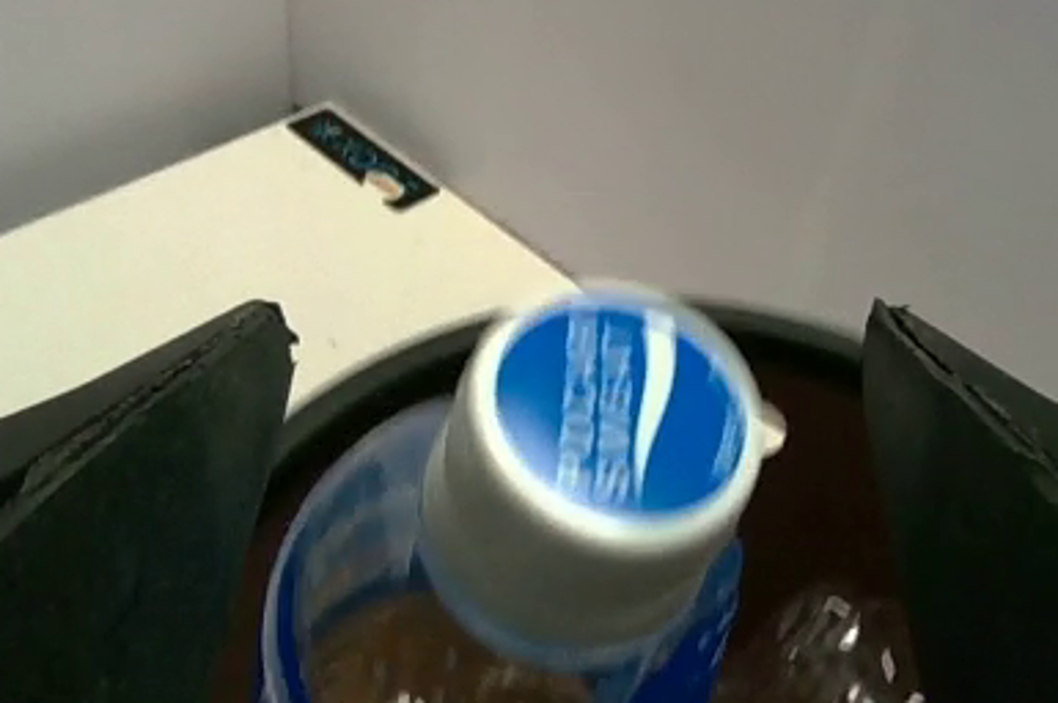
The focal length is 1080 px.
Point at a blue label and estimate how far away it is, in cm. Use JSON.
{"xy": [622, 413], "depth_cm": 10.0}
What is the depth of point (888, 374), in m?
0.14
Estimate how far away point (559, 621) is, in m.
0.10
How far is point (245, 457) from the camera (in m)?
0.13
